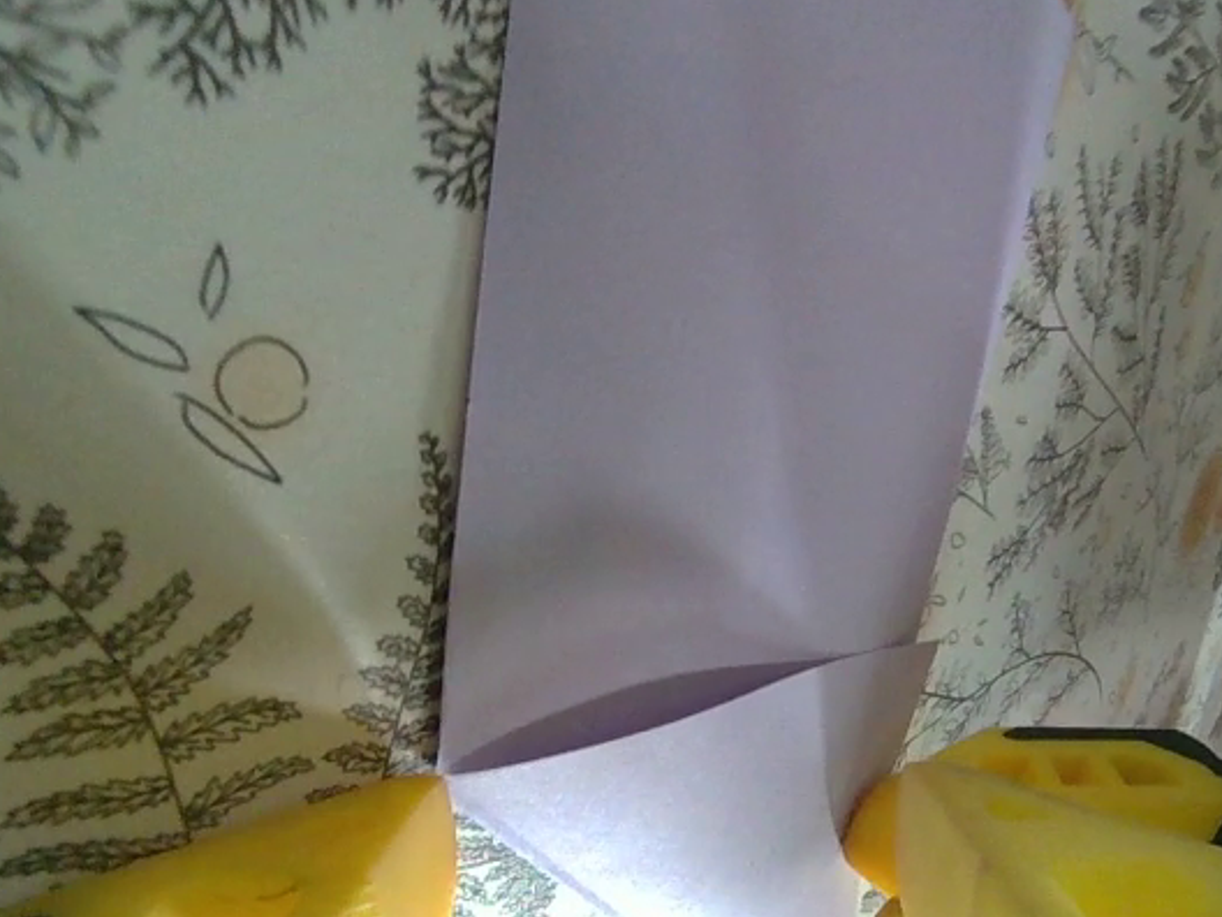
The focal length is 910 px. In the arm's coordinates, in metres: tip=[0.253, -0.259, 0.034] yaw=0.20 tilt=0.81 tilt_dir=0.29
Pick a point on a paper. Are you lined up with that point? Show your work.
Paper: pixel (771, 133)
Spot straight below the gripper: (560, 737)
Offset right in the picture ≈ 0.035 m
Offset up in the picture ≈ 0.065 m
Picture right, in the arm's axes = (cos(yaw), sin(yaw)) = (cos(0.20), sin(0.20)) = (0.980, 0.199)
Picture up, in the arm's axes = (-sin(yaw), cos(yaw)) = (-0.199, 0.980)
Move = offset right · picture right + offset up · picture up = 0.035 · (0.980, 0.199) + 0.065 · (-0.199, 0.980) = (0.021, 0.071) m
Target = tip + move = (0.253, -0.259) + (0.021, 0.071) = (0.274, -0.188) m
Distance to move = √(0.021² + 0.071²) = 0.074 m
Lined up (within 0.02 m)? 0.074 ≥ 0.02, so no
